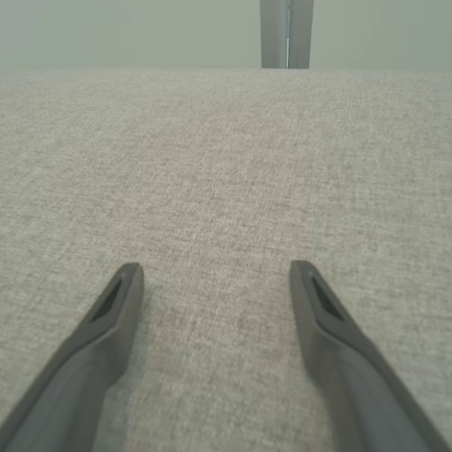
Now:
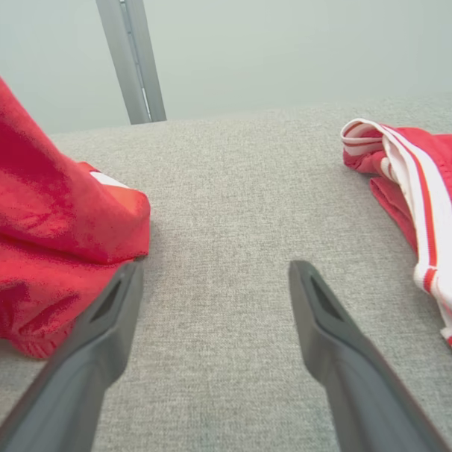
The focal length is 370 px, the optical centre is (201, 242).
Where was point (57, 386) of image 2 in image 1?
on the gripper
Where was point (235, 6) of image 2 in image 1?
out of view
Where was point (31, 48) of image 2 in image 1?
out of view
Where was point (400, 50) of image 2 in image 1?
out of view
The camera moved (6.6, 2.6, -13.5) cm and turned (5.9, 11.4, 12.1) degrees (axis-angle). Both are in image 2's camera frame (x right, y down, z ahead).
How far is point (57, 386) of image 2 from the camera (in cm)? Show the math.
Match in image 1: it moves with the camera, so can't triangulate
Depth by eye: about 6.8 cm
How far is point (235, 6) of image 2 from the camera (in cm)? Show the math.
Match in image 1: out of view, so can't triangulate
Depth by eye: about 60.0 cm
